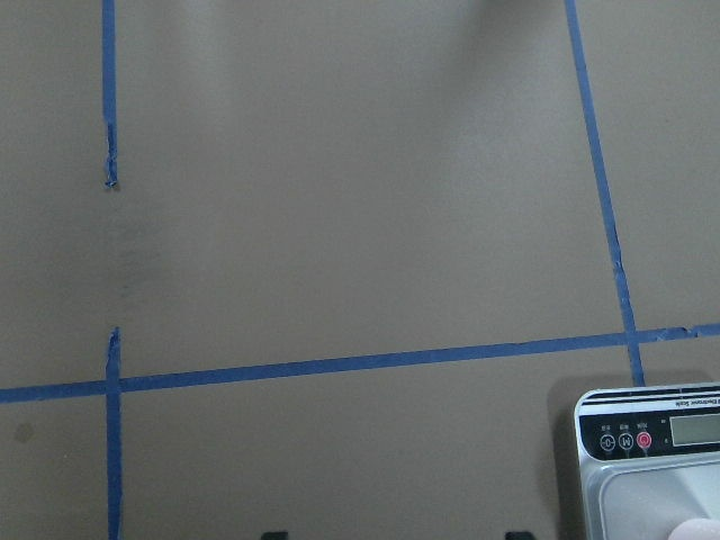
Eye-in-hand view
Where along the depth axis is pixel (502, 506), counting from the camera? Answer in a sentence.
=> That's 15.4in.
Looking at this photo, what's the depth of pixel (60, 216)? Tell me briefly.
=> About 15.4in.
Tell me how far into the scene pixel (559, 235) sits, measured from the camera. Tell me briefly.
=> Approximately 17.1in.
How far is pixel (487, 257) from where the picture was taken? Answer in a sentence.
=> The depth is 16.7in.
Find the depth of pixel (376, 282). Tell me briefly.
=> 16.1in.
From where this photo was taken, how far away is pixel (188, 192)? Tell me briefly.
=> About 15.9in from the camera.
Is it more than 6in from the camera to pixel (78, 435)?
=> Yep.
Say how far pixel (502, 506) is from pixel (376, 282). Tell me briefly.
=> Close to 7.6in.
